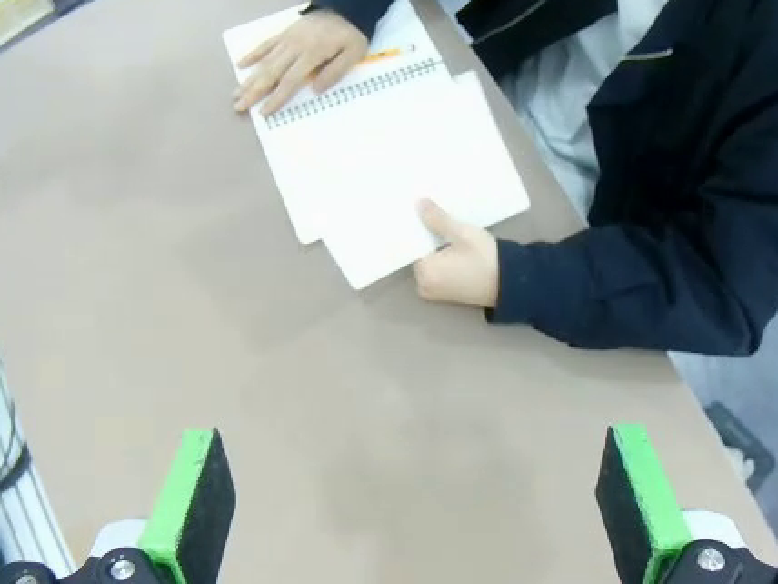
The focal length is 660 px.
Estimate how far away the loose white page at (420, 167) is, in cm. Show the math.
Actual size ≈ 18.8 cm
Edges: (330, 211), (497, 131)
Size in the image = sqrt((497 - 330)^2 + (211 - 131)^2) = 185 px
Depth = focal length * actual size / size in the image = 660 * 18.8 / 185 = 67.1 cm
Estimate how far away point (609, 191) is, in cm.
76.8
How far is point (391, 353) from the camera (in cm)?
59.2
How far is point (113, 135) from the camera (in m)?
0.63
